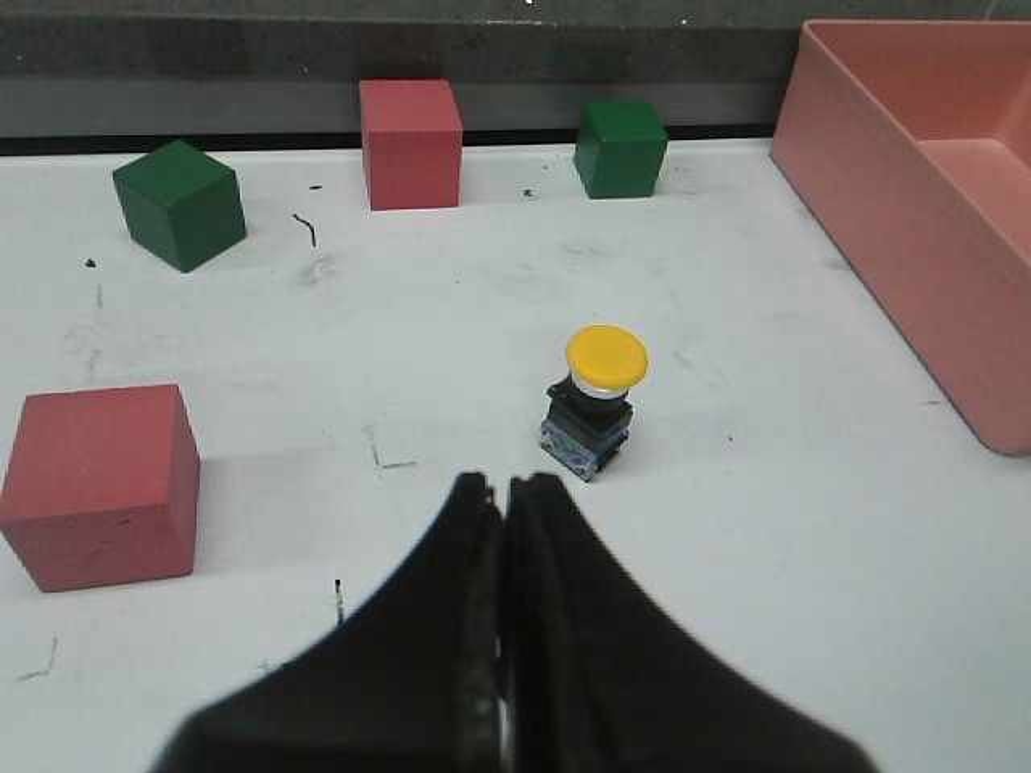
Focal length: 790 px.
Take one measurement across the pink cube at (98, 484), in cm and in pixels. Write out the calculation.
Actual size ≈ 8.0 cm
Edge pixels: (91, 392), (107, 585)
Apparent size = √((107 − 91)² + (585 − 392)²) = 194 px
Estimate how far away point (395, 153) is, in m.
0.493
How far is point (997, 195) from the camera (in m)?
0.612
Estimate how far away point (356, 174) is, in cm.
54.7
